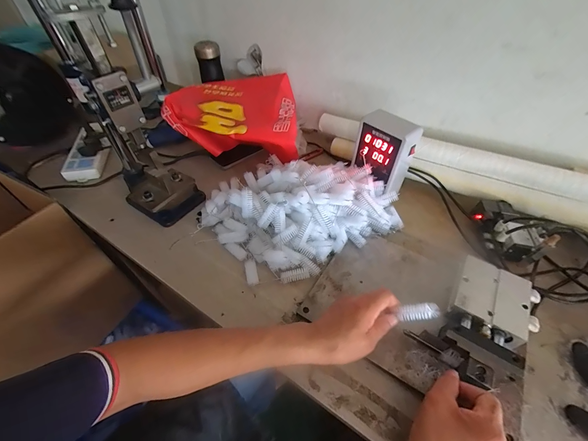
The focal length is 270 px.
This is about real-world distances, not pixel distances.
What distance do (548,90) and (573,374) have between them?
488 mm

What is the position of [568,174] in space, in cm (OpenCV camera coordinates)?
(51.8, -8.6, 50.2)

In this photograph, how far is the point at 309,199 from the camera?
474 mm

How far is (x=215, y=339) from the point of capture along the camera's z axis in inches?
13.38

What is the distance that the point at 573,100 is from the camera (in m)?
0.492

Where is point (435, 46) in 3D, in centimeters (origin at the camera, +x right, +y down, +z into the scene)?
(29.3, -36.2, 55.1)

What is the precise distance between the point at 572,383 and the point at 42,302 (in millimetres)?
986

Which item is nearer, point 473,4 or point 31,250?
point 473,4

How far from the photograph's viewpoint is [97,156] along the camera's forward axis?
0.692 meters

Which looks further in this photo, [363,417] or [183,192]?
[183,192]

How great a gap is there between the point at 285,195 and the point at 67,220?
0.494 meters

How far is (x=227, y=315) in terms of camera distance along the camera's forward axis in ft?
1.452

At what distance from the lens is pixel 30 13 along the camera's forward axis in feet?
4.085

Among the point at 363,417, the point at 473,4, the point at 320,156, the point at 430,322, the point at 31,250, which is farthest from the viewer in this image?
the point at 320,156

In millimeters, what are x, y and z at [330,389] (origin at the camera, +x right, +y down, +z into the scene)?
(51, 233, 368)

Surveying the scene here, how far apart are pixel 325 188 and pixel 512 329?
0.355 metres

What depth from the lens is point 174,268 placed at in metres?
0.492

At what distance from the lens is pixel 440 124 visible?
2.110 ft

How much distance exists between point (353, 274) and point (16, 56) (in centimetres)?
90.0

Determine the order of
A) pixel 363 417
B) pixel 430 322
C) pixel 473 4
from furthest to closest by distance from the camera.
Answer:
pixel 473 4
pixel 430 322
pixel 363 417

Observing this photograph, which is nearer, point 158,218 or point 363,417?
point 363,417

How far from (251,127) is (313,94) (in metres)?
0.272

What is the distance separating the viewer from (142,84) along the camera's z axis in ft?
1.569
